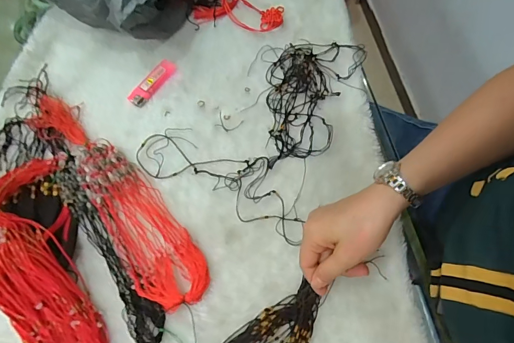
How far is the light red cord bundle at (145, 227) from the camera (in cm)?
42.4
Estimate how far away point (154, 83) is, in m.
0.49
